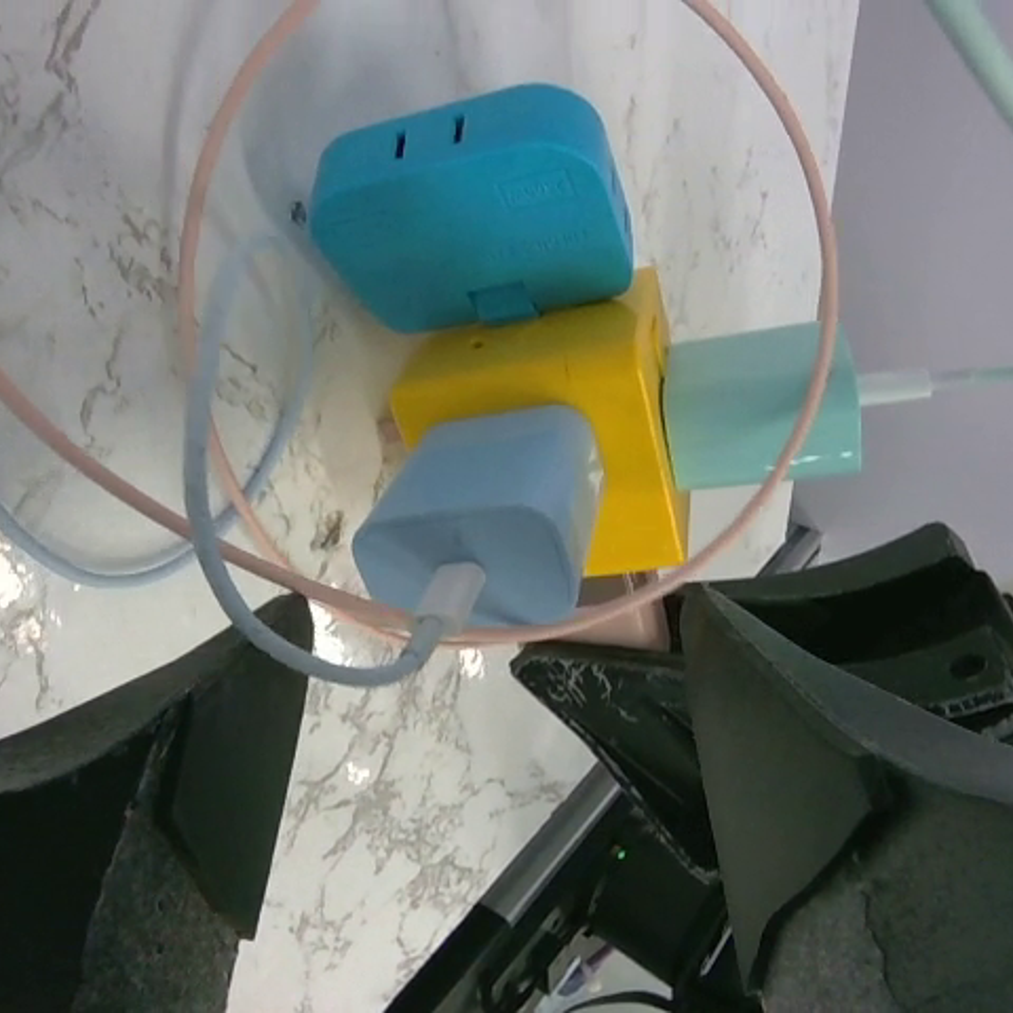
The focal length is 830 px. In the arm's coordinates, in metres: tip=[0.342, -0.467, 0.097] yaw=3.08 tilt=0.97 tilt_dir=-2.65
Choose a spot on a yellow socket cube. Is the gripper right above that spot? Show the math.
Yellow socket cube: at (596, 359)
Spot straight below the gripper: (424, 584)
Gap right in the picture ≈ 0.049 m
Gap up in the picture ≈ 0.035 m
Picture right, in the arm's axes = (cos(yaw), sin(yaw)) = (cos(3.08), sin(3.08)) = (-0.998, 0.062)
Picture up, in the arm's axes = (-sin(yaw), cos(yaw)) = (-0.062, -0.998)
Move = gap right * picture right + gap up * picture up = 0.049 * (-0.998, 0.062) + 0.035 * (-0.062, -0.998) = (-0.051, -0.032) m
New position = tip + move = (0.342, -0.467) + (-0.051, -0.032) = (0.291, -0.499) m
Distance to move = sqrt((-0.051)^2 + (-0.032)^2) = 0.060 m
Lined up (within 0.02 m)? 0.060 >= 0.02, so no
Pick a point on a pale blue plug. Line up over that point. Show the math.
Pale blue plug: at (735, 389)
Spot straight below the gripper: (424, 584)
Gap right in the picture ≈ 0.075 m
Gap up in the picture ≈ 0.027 m
Picture right, in the arm's axes = (cos(yaw), sin(yaw)) = (cos(3.08), sin(3.08)) = (-0.998, 0.062)
Picture up, in the arm's axes = (-sin(yaw), cos(yaw)) = (-0.062, -0.998)
Move = gap right * picture right + gap up * picture up = 0.075 * (-0.998, 0.062) + 0.027 * (-0.062, -0.998) = (-0.077, -0.022) m
New position = tip + move = (0.342, -0.467) + (-0.077, -0.022) = (0.265, -0.489) m
Distance to move = sqrt((-0.077)^2 + (-0.022)^2) = 0.080 m
Already lined up (within 0.02 m)? 0.080 >= 0.02, so no
